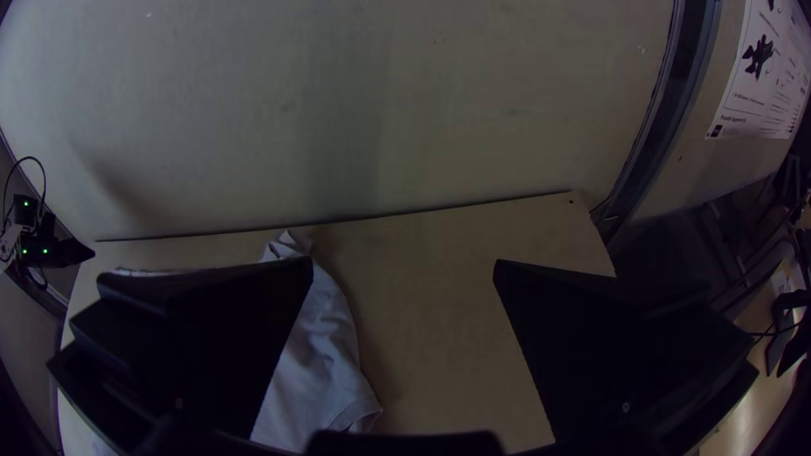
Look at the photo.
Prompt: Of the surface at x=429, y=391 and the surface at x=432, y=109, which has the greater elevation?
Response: the surface at x=432, y=109

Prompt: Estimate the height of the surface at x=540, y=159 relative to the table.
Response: about 0.059 meters

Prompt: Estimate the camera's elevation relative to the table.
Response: about 0.327 meters

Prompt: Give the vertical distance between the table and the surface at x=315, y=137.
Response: about 0.134 meters

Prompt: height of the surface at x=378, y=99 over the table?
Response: about 0.170 meters

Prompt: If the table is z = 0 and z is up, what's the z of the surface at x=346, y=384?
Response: about 0.024 meters

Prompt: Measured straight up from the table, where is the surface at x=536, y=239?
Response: about 0.000 meters

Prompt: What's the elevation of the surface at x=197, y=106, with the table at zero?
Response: about 0.215 meters

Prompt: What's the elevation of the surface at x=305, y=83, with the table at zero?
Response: about 0.204 meters

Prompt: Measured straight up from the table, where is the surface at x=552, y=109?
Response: about 0.141 meters

